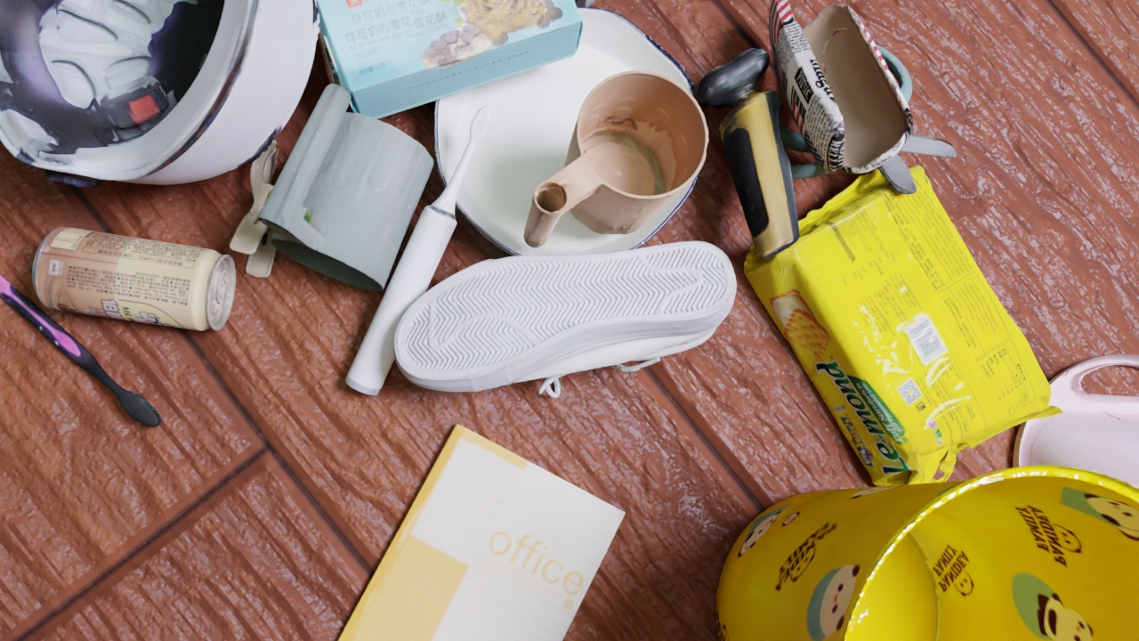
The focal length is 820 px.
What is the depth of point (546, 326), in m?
0.548
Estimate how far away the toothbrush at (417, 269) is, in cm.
58.2
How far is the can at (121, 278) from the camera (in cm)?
56.9
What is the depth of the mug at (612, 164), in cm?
55.1
